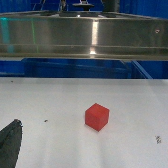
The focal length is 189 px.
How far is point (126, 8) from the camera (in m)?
1.005
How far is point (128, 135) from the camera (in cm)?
36.1
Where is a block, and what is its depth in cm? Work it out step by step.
Position in the image: (96, 116)
Edges: (85, 111), (108, 122)
Size in pixels = √((108 - 85)² + (122 - 111)²) = 25 px
Actual size ≈ 5.2 cm
Depth = focal length · actual size / size in pixels = 189 · 5.2 / 25 = 39.3 cm
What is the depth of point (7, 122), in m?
0.389
